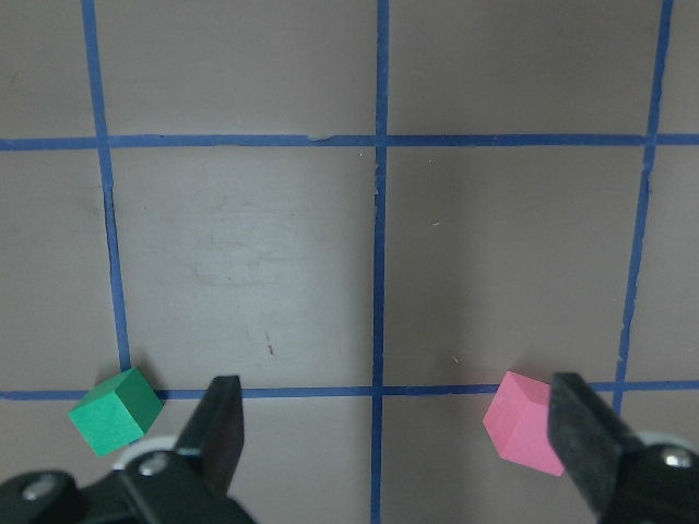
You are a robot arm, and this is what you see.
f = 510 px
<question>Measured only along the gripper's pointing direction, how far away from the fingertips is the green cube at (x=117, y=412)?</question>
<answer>Close to 0.249 metres.</answer>
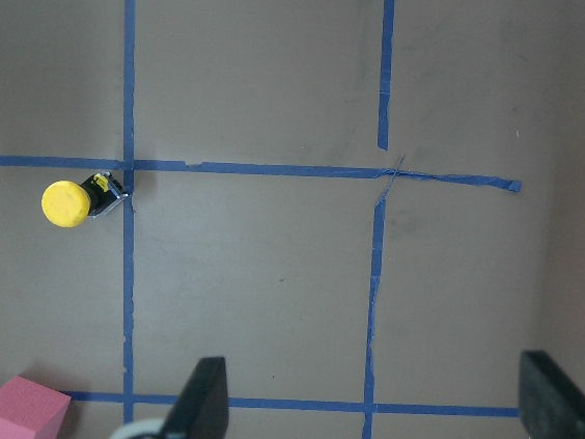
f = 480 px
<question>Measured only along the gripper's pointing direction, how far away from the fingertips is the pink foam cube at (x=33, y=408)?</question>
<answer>Close to 0.271 metres.</answer>
